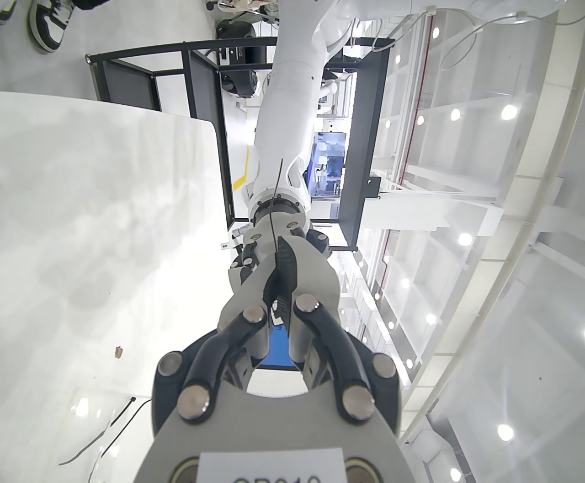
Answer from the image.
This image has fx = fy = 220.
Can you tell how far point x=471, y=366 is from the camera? Point x=471, y=366 is at a depth of 2.47 m.
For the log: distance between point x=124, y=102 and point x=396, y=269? The straight-line distance between point x=124, y=102 and point x=396, y=269 is 3.96 m.
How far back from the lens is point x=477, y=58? Measured from the camera, point x=477, y=58 is 2.05 m away.
